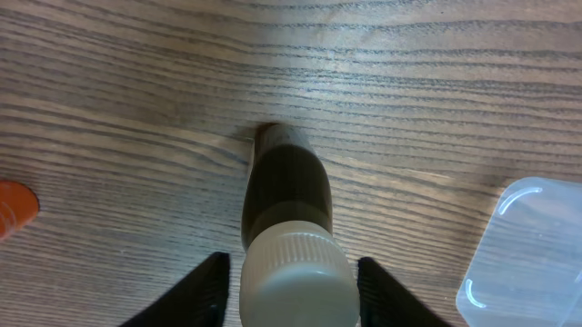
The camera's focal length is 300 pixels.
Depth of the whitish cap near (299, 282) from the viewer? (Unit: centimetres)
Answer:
approx. 6.7 centimetres
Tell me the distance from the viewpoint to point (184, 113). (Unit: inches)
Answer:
approx. 6.3 inches
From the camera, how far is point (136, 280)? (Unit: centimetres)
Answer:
approx. 18.9 centimetres
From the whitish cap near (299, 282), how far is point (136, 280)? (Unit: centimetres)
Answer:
approx. 16.7 centimetres
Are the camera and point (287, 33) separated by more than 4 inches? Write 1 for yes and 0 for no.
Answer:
1
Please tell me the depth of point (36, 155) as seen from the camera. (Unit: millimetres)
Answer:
approx. 159 millimetres
